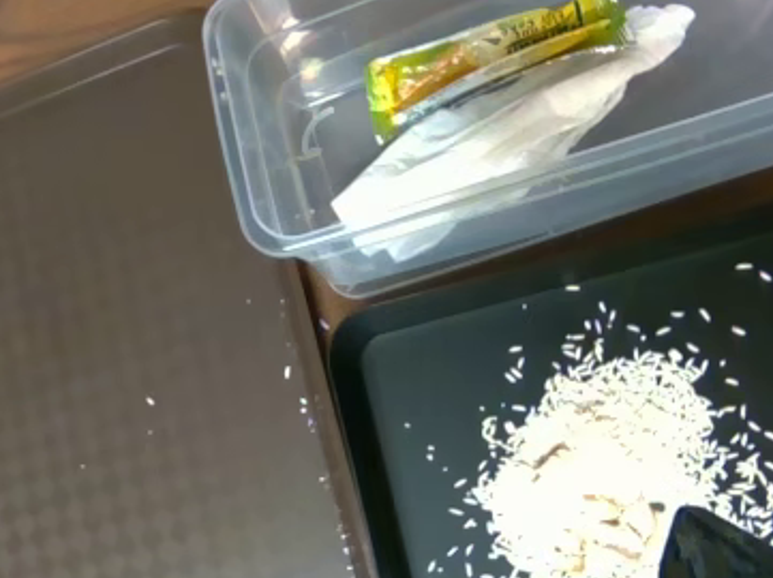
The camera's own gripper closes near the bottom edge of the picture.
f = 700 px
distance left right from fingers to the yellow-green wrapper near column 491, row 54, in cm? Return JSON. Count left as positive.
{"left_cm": -9.1}
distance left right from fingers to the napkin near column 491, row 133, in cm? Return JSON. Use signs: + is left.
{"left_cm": -8.9}
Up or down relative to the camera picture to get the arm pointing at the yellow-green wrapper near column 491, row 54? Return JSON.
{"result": "up"}
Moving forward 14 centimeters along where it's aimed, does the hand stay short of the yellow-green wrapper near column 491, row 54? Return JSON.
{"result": true}
